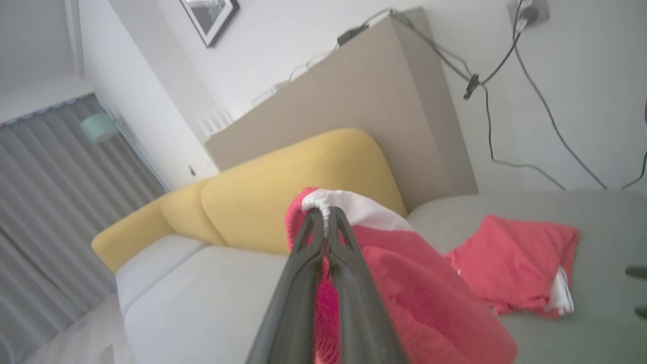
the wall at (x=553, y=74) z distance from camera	635 millimeters
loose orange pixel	not in frame
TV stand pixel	not visible
